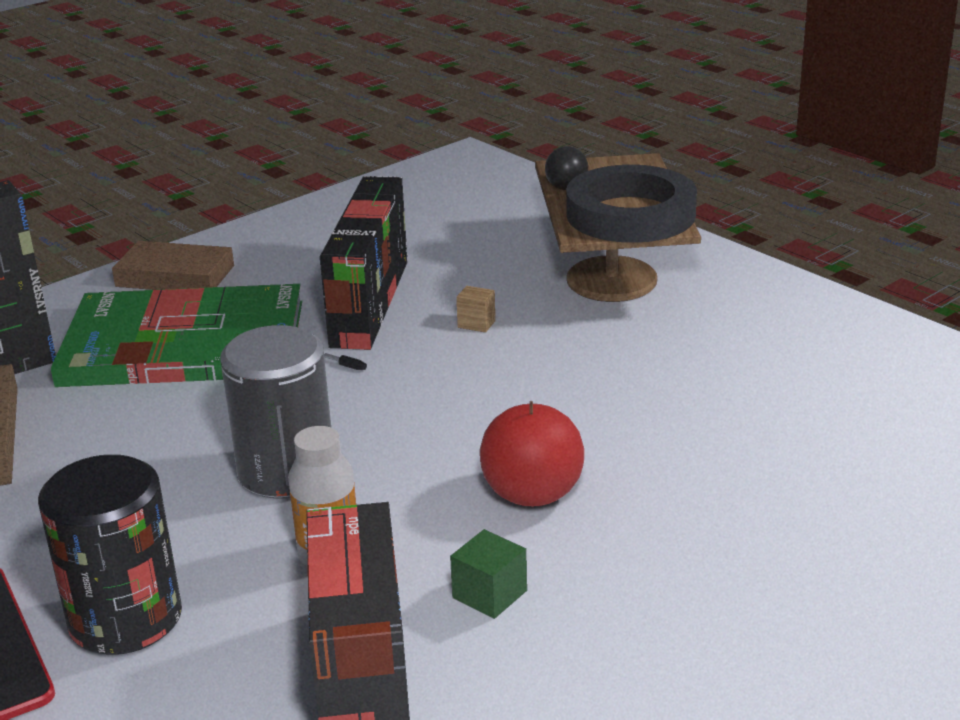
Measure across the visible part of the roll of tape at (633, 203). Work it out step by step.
Actual size ≈ 11.0 cm
Endpoints: (566, 203), (695, 203)
Apparent size = 695 − 566 = 129 px
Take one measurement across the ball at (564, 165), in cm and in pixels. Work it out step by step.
Actual size ≈ 3.8 cm
Endpoints: (549, 179), (580, 151)
Apparent size = √((580 − 549)² + (179 − 151)²) = 42 px
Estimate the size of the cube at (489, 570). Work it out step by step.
Actual size ≈ 5.0 cm
Endpoints: (471, 607), (505, 539)
Apparent size = √((505 − 471)² + (607 − 539)²) = 76 px
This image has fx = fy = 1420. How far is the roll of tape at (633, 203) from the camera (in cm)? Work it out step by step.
Depth = focal length × actual size / apparent size = 1420 × 11.0 / 129 = 121.1 cm
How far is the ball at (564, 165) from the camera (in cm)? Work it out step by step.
Depth = focal length × actual size / apparent size = 1420 × 3.8 / 42 = 128.5 cm
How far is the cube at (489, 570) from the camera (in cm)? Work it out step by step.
Depth = focal length × actual size / apparent size = 1420 × 5.0 / 76 = 93.4 cm
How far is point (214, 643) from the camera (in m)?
0.916
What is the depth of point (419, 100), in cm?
447.4
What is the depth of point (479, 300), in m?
1.243
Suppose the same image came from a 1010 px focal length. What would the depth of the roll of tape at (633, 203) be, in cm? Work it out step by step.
Depth = focal length × actual size / apparent size = 1010 × 11.0 / 129 = 86.1 cm
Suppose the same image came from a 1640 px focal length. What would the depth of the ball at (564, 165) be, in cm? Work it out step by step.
Depth = focal length × actual size / apparent size = 1640 × 3.8 / 42 = 148.4 cm
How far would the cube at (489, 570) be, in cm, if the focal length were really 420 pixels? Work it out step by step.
Depth = focal length × actual size / apparent size = 420 × 5.0 / 76 = 27.6 cm
